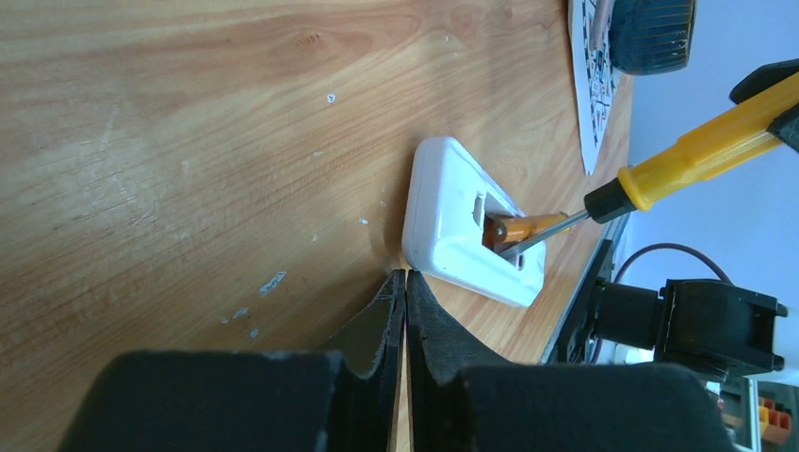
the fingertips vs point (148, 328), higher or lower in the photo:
Higher
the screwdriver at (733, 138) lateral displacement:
Right: 10.6 centimeters
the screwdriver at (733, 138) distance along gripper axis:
2.4 centimeters
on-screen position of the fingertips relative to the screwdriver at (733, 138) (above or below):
Below
